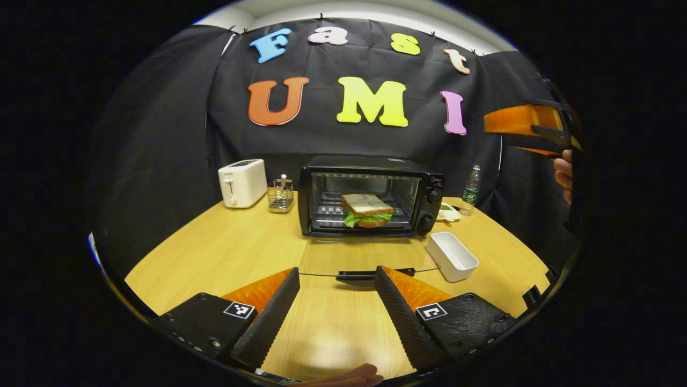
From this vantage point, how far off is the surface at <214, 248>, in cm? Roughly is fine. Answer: 33
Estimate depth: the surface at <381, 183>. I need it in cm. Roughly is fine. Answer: 61
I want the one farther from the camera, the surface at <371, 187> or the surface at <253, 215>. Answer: surface at <371, 187>
